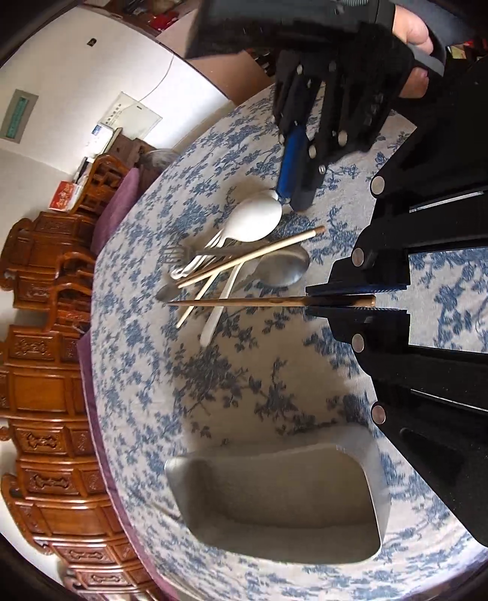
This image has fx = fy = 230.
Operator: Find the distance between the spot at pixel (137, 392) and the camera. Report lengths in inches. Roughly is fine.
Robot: 13 inches
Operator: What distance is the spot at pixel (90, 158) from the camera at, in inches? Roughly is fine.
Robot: 47 inches
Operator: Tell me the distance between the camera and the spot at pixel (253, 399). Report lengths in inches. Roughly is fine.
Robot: 8 inches
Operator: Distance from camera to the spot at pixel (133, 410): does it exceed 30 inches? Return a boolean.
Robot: false
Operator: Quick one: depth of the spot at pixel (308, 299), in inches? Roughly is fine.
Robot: 5 inches
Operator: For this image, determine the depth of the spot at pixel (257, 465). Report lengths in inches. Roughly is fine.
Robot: 7 inches
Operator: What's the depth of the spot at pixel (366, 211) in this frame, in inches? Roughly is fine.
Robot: 7 inches
